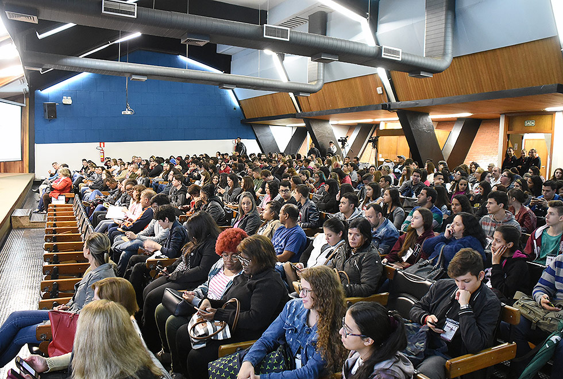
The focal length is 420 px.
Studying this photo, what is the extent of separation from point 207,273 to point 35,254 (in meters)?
3.82

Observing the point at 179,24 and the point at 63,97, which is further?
the point at 63,97

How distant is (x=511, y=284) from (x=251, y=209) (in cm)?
267

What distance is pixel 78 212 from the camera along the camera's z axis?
261 inches

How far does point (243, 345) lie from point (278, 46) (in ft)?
19.3

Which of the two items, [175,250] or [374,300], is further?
[175,250]

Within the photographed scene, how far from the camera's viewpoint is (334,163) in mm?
10969

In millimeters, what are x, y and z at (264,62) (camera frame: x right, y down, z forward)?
(-628, -4717, 15727)

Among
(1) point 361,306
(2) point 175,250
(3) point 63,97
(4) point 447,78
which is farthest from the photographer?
(3) point 63,97

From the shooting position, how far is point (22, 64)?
9172 mm

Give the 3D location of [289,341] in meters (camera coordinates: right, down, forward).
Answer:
(0.04, 0.81, 2.26)

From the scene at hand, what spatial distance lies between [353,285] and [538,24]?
7.06 meters

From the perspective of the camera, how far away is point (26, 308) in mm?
4070

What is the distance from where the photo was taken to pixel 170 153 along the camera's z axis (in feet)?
60.5

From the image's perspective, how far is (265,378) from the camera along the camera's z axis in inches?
81.0

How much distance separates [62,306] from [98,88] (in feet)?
51.4

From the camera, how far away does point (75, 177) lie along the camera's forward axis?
34.5 feet

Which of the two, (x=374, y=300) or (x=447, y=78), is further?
(x=447, y=78)

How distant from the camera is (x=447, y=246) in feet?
11.0

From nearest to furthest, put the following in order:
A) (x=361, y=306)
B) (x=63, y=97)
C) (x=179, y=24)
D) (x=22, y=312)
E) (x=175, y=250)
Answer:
(x=361, y=306) → (x=22, y=312) → (x=175, y=250) → (x=179, y=24) → (x=63, y=97)

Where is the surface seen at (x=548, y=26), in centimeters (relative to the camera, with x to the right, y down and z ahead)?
(463, -282, 735)

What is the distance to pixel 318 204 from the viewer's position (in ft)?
21.7

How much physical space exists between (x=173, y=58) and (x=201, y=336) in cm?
1736
